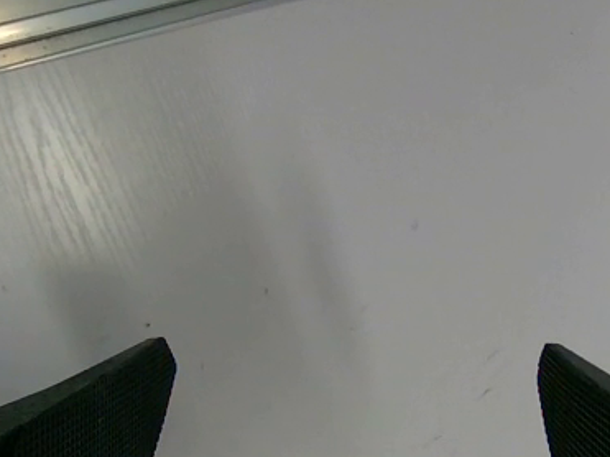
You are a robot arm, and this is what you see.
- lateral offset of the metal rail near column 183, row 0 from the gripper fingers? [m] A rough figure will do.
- 0.11 m to the left
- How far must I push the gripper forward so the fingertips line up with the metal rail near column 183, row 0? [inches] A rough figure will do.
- Around 10 in
